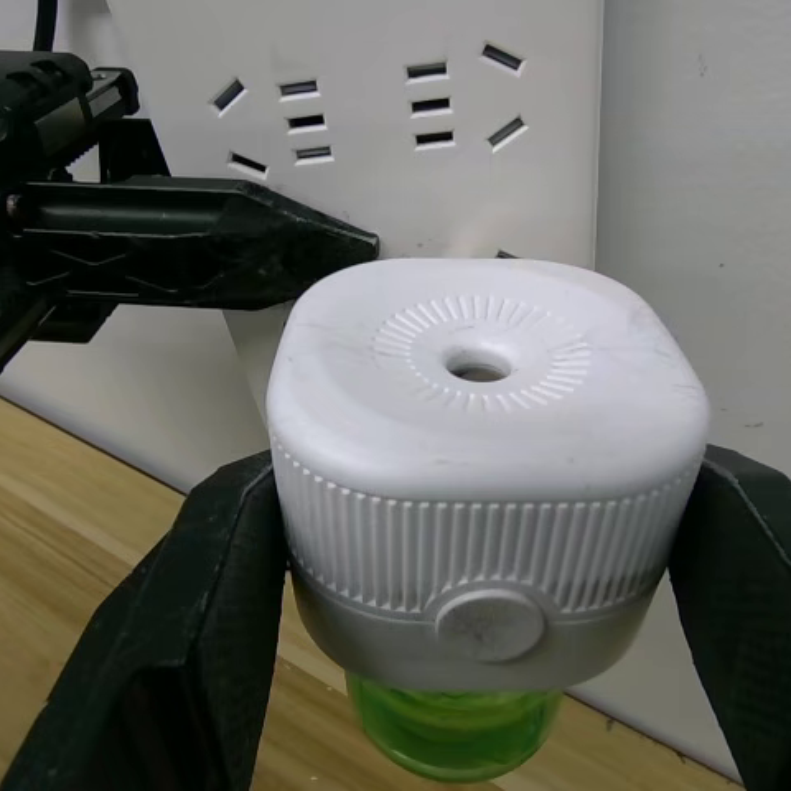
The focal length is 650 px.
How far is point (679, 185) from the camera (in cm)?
15.3
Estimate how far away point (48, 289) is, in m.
0.14
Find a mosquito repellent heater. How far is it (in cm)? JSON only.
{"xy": [486, 447], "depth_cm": 7.0}
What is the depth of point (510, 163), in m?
0.14
